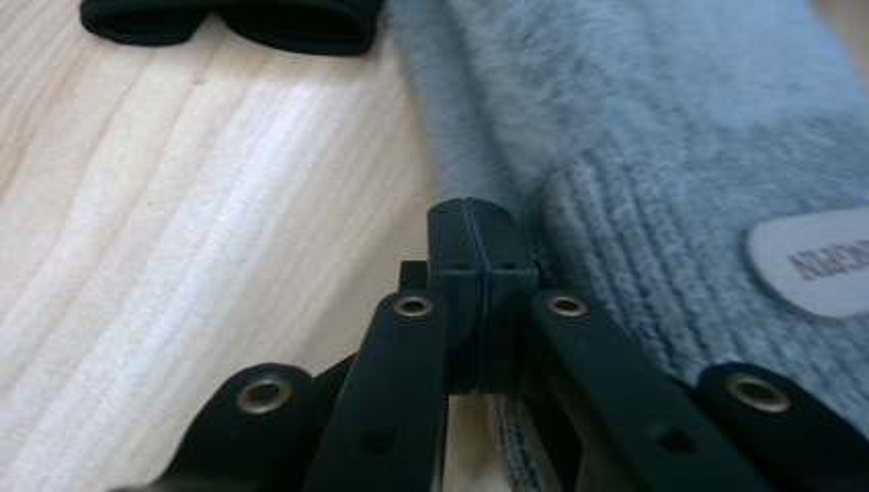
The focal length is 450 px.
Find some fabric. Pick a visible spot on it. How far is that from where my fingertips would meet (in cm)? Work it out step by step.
Where the fingertips would meet: at (474, 254), depth ≈ 11.2 cm
Fabric: at (306, 25), depth ≈ 13.5 cm
Forward = object depth - fingertip depth = 13.5 - 11.2 = 2.3 cm
Right of the fingertips ≈ -4.9 cm
Down from the fingertips ≈ -6.9 cm
Distance = √(forward² + right² + down²) = √(2.3² + (-4.9)² + (-6.9)²) = 8.8 cm
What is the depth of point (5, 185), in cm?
11.6
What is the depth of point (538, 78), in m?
0.111
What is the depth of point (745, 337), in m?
0.085
